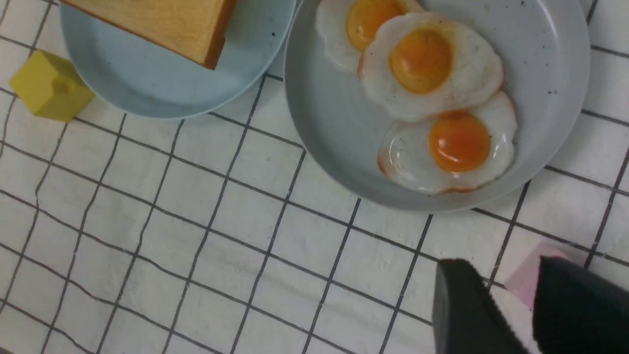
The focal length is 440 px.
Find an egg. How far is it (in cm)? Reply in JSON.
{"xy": [446, 154], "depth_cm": 28.4}
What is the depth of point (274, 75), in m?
0.323
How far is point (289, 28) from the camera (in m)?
0.300
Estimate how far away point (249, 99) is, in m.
0.326
